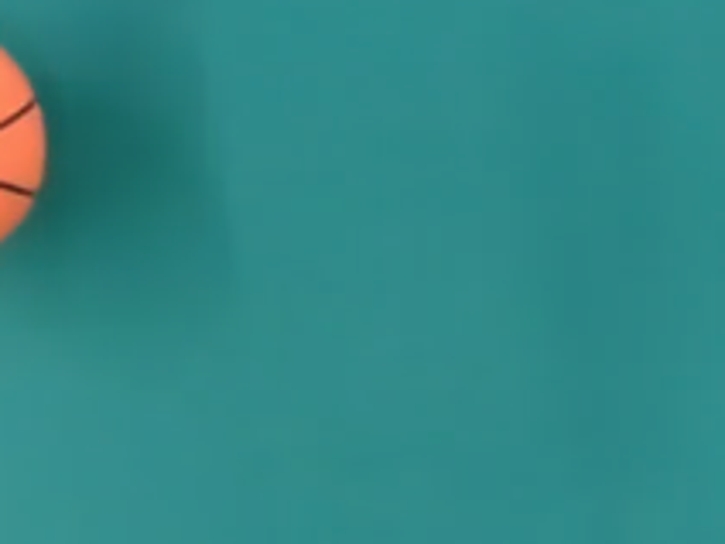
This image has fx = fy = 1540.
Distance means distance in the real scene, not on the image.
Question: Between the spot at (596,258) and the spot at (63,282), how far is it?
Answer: 13.9 cm

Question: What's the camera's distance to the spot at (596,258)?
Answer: 39.8 cm

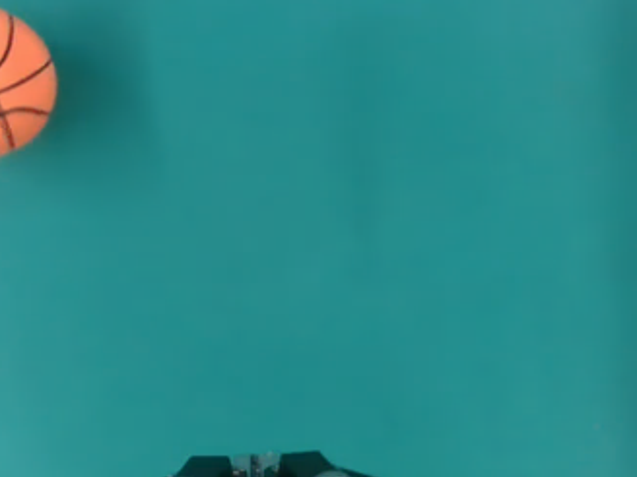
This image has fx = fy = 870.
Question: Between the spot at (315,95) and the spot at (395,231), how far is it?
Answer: 7.2 cm

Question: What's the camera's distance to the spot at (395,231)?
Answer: 40.7 cm

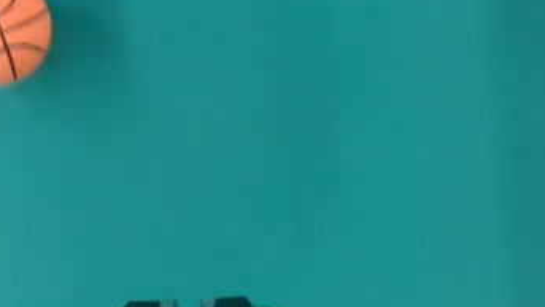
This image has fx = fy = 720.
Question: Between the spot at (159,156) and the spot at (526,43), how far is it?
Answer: 21.4 cm

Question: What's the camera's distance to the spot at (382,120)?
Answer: 41.2 cm

